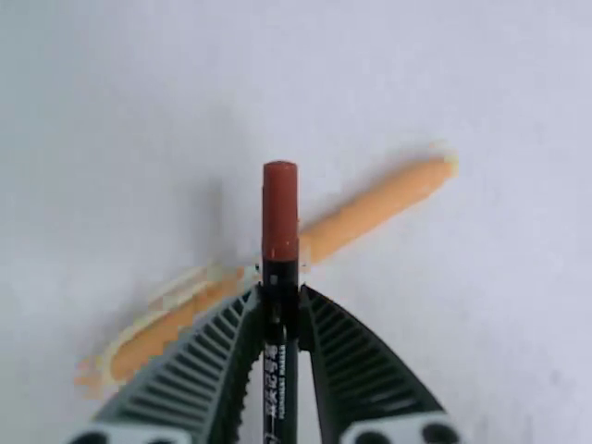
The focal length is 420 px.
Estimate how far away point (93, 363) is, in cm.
15.2
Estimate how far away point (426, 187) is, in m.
0.153
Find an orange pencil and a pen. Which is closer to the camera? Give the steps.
Orange pencil: pixel (370, 211), depth ~ 15.1 cm
Pen: pixel (280, 207), depth ~ 11.5 cm
Depths: 11.5 < 15.1
Closer to the camera: pen
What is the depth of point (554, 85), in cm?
15.3
